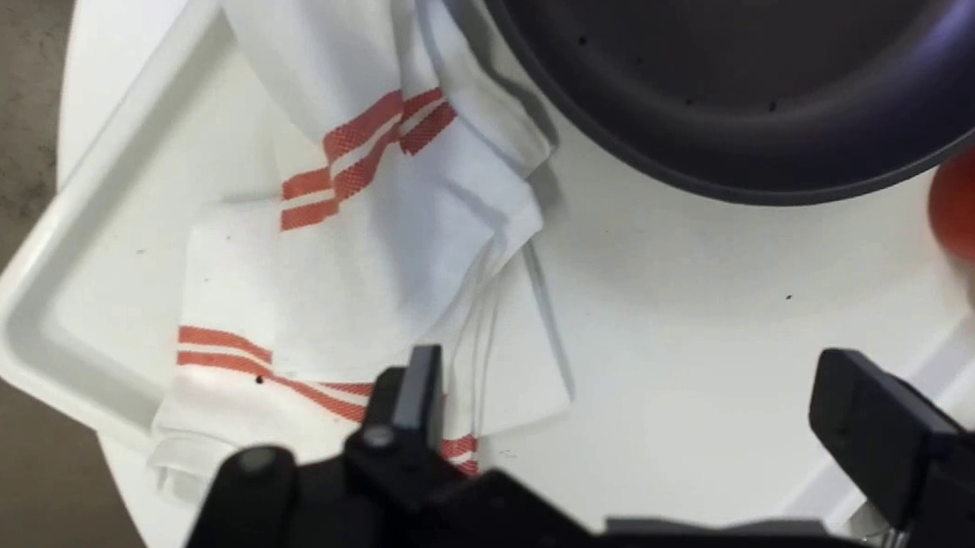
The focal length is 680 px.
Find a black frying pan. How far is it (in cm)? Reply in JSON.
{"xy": [782, 82], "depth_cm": 35.5}
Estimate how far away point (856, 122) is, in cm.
35.3
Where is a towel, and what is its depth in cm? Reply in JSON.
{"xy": [351, 269], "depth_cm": 28.1}
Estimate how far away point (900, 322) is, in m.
0.408
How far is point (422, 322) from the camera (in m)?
0.289
